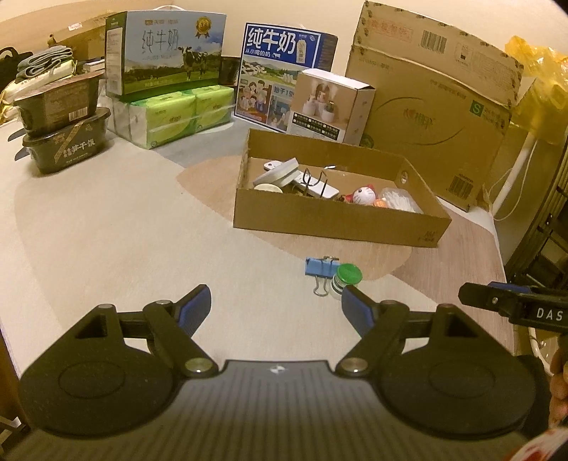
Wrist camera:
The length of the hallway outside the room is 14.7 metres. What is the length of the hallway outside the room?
The hallway outside the room is 14.7 metres long.

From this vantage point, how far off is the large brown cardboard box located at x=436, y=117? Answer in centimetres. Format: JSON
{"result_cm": 47.2}

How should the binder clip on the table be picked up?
It should be grasped gently by its blue body, taking care not to catch the wire handles.

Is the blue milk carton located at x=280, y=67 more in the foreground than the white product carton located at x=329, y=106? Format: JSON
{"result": false}

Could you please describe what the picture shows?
A black two-fingered gripper is positioned over a table holding a few small items, with cardboard boxes, printed cartons, green packages and dark containers towards the back.

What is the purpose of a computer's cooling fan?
A cooling fan moves air to carry heat away from the computer's components.

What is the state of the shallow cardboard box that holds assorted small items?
Open at the top

